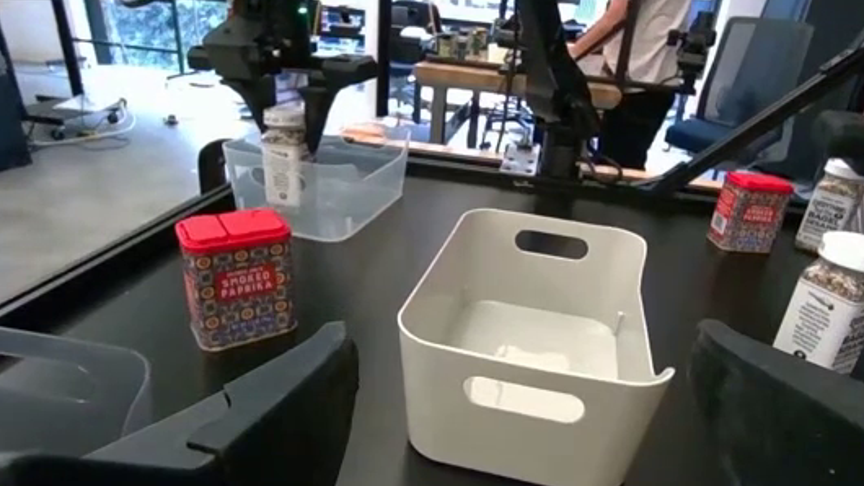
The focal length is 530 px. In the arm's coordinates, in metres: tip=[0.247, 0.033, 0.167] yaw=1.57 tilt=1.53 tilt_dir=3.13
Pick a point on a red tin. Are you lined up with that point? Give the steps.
Red tin: at (237, 278)
Spot straight below the gripper: below the image
Gap right in the image ≈ -0.170 m
Gap up in the image ≈ 0.246 m
Image right, in the arm's axes = (cos(yaw), sin(yaw)) = (cos(1.57), sin(1.57)) = (0.001, 1.000)
Image up, in the arm's axes = (-sin(yaw), cos(yaw)) = (-1.000, 0.001)
Move = gap right × image right + gap up × image up = -0.170 × (0.001, 1.000) + 0.246 × (-1.000, 0.001) = (-0.246, -0.170) m
New position = tip + move = (0.247, 0.033) + (-0.246, -0.170) = (0.001, -0.137) m
Distance to move = √((-0.246)² + (-0.170)²) = 0.299 m
Lined up (within 0.02 m)? 0.299 ≥ 0.02, so no
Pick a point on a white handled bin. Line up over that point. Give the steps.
White handled bin: at (533, 348)
Spot straight below the gripper: below the image
Gap right in the image ≈ 0.053 m
Gap up in the image ≈ 0.276 m
Image right, in the arm's axes = (cos(yaw), sin(yaw)) = (cos(1.57), sin(1.57)) = (0.001, 1.000)
Image up, in the arm's axes = (-sin(yaw), cos(yaw)) = (-1.000, 0.001)
Move = gap right × image right + gap up × image up = 0.053 × (0.001, 1.000) + 0.276 × (-1.000, 0.001) = (-0.276, 0.053) m
New position = tip + move = (0.247, 0.033) + (-0.276, 0.053) = (-0.029, 0.086) m
Distance to move = √((-0.276)² + 0.053²) = 0.281 m
Lined up before moving (within 0.02 m)? 0.281 ≥ 0.02, so no
